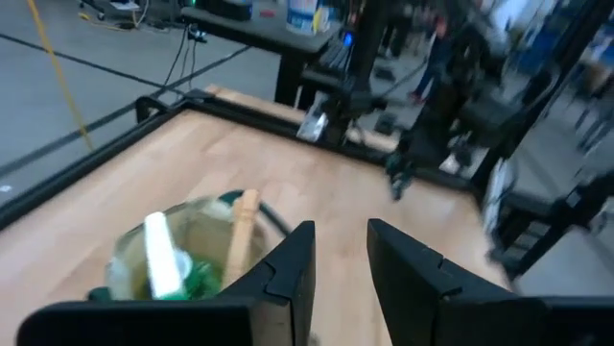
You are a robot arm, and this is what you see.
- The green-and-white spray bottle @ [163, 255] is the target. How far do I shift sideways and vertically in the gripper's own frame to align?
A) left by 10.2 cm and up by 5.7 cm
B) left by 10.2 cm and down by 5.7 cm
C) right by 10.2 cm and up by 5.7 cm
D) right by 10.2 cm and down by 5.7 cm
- B) left by 10.2 cm and down by 5.7 cm
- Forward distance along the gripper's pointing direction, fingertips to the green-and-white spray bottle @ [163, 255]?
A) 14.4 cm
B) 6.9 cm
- B) 6.9 cm
